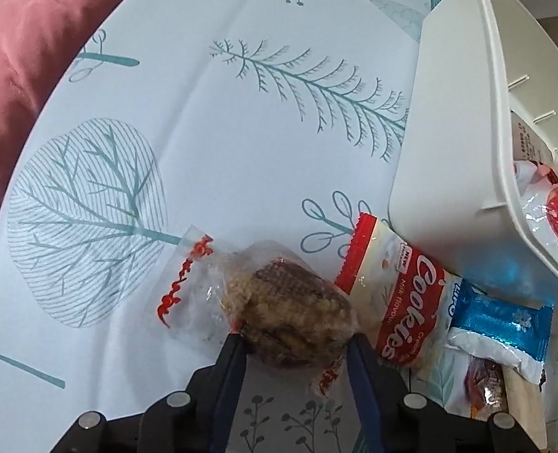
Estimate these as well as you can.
- How long would a straight line from point (62, 297) to the blue packet near (502, 327) be?
A. 36.1 cm
B. 23.5 cm
- B. 23.5 cm
- please estimate depth for the tree-patterned tablecloth near (194, 103)
A. 8.7 cm
B. 14.5 cm
- B. 14.5 cm
- Report the depth value at point (355, 330).
A. 3.2 cm
B. 21.3 cm
C. 11.3 cm
D. 6.0 cm
- C. 11.3 cm
- Figure out whether the brown crumbly snack near (288, 306) or point (507, 312) is nearer the camera.
A. point (507, 312)
B. the brown crumbly snack near (288, 306)
- B. the brown crumbly snack near (288, 306)
- Straight-line distance, the brown crumbly snack near (288, 306) to the tree-patterned tablecloth near (194, 103)?
A. 11.0 cm
B. 49.6 cm
C. 23.4 cm
- A. 11.0 cm
- How far is point (196, 13) from me, looking through this camera?
A. 97.0 cm
B. 15.4 cm
C. 28.5 cm
D. 52.5 cm
- B. 15.4 cm
- Quick one: depth of the blue packet near (502, 327)?
A. 8.1 cm
B. 23.6 cm
C. 13.8 cm
- C. 13.8 cm
